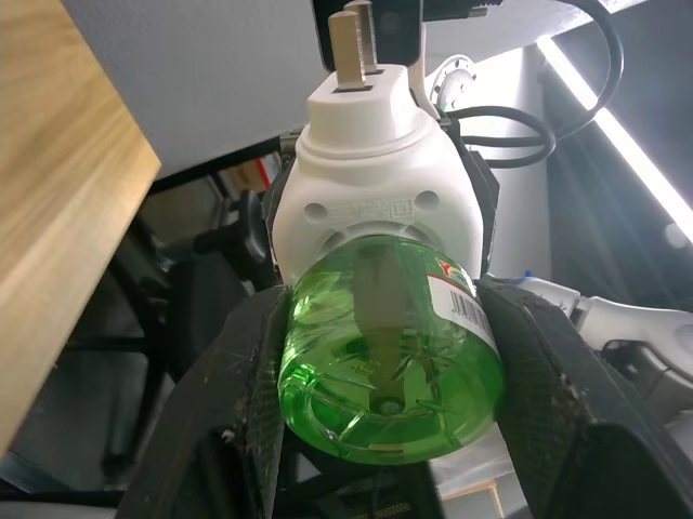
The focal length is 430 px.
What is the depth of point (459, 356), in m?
0.071
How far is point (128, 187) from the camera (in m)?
0.379
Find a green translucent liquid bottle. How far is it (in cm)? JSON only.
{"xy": [391, 377], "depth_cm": 7.5}
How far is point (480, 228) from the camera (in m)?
0.105
